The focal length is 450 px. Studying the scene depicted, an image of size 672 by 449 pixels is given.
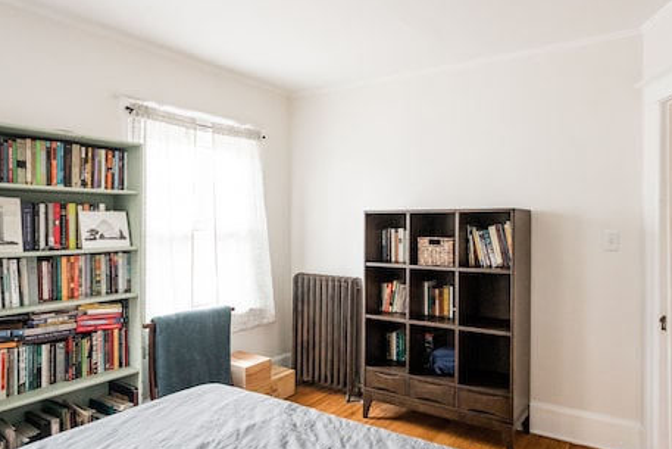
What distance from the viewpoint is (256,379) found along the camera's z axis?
3308mm

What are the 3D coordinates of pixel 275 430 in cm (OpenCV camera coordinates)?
(-22, 78, 172)

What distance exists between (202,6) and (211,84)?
1.03 m

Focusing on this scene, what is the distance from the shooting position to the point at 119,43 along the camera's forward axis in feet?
9.75

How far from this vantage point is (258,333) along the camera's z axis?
3.85m

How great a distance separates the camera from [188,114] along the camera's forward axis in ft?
10.9

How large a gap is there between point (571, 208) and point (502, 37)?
3.79 ft

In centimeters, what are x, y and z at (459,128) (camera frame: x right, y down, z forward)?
(90, -69, 324)

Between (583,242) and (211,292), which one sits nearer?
(583,242)

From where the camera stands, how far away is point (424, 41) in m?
2.88

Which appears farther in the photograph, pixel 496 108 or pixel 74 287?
pixel 496 108

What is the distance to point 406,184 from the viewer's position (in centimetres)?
350

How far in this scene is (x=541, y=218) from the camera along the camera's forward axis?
2.89 m

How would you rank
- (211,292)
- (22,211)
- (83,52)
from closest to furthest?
1. (22,211)
2. (83,52)
3. (211,292)

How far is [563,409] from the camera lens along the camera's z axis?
279 cm

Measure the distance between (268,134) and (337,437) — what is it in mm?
2864

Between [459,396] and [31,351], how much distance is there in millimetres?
2367

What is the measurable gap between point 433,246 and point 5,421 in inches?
99.9

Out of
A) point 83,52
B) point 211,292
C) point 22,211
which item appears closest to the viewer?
point 22,211

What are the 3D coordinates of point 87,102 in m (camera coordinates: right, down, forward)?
(-1.45, -0.71, 2.83)

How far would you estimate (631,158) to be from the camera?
2.58 m

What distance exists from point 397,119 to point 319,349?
6.44ft

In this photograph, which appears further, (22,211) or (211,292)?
(211,292)
